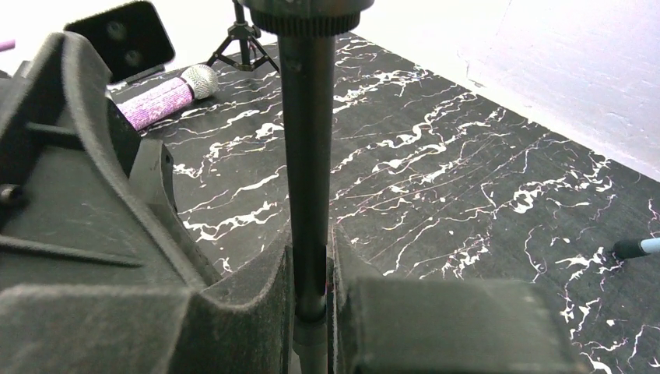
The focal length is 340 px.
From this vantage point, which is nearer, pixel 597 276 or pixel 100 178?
pixel 100 178

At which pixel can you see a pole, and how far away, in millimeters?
(309,156), 84 millimeters

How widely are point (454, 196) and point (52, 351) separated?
0.411m

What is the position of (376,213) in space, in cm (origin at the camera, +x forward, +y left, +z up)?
(38.0, -5.1, -2.6)

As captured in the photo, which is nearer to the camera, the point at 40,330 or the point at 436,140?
the point at 40,330

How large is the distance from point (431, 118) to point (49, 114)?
48.6 centimetres

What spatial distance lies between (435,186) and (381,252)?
4.93 inches

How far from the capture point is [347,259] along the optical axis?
9.7 centimetres

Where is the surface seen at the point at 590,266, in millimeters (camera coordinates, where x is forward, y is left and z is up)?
(340, -264, -78)

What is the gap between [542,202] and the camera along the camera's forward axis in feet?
1.315

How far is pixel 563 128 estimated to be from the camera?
0.509 meters

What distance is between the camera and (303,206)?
96 mm

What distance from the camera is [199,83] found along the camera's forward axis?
50.8cm

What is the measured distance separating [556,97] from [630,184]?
0.160 meters

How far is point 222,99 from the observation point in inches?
21.23

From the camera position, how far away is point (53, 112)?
0.116m

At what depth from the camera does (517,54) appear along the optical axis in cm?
52.7

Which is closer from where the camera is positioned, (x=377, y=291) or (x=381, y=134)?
(x=377, y=291)
